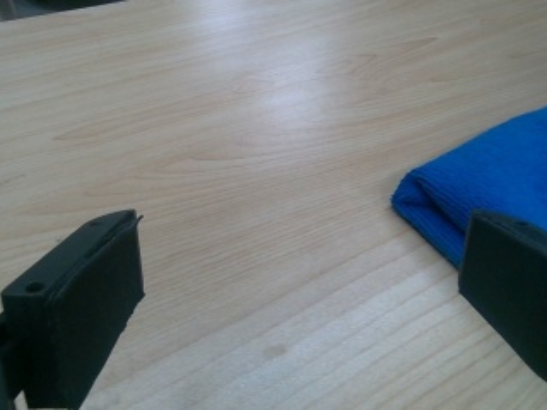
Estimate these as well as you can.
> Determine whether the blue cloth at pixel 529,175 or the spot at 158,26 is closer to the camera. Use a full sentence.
Depth-wise, of the blue cloth at pixel 529,175 and the spot at 158,26, the nearer is the blue cloth at pixel 529,175.
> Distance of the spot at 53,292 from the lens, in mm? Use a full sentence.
The spot at 53,292 sits 61 mm from the camera.
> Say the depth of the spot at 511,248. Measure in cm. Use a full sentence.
From the viewpoint of this photo, the spot at 511,248 is 7.9 cm away.
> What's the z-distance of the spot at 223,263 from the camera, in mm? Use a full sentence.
The spot at 223,263 is at a depth of 181 mm.
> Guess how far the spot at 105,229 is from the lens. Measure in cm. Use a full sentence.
The spot at 105,229 lies at roughly 8.2 cm from the camera.
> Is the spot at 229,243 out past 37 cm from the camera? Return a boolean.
False
